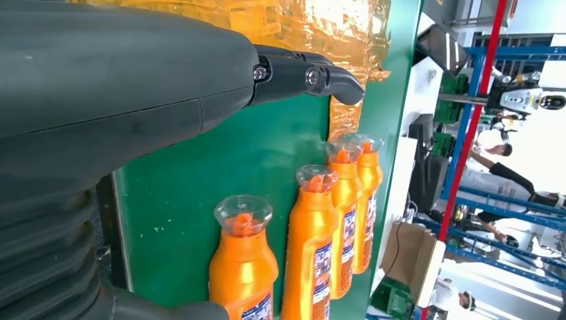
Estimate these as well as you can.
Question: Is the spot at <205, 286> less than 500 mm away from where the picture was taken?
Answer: Yes

